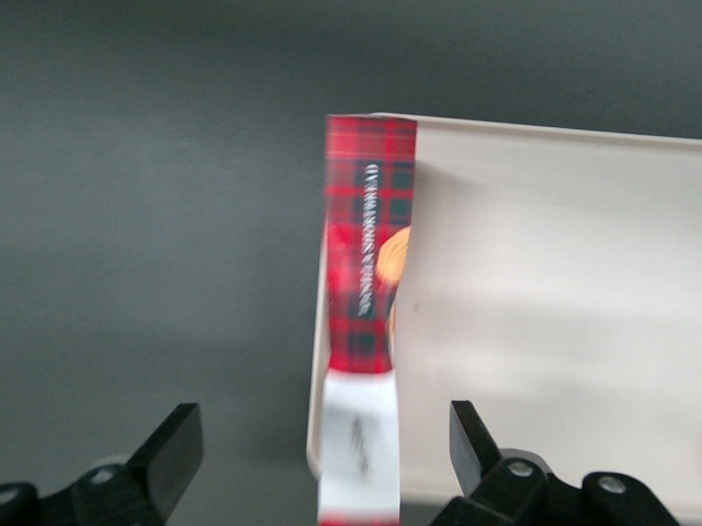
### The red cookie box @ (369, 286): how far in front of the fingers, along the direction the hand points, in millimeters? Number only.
35

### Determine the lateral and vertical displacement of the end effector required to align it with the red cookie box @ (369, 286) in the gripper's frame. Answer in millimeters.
19 to the right and 39 up

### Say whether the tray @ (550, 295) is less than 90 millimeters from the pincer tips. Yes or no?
no

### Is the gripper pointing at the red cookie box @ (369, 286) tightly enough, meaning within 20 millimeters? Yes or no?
no

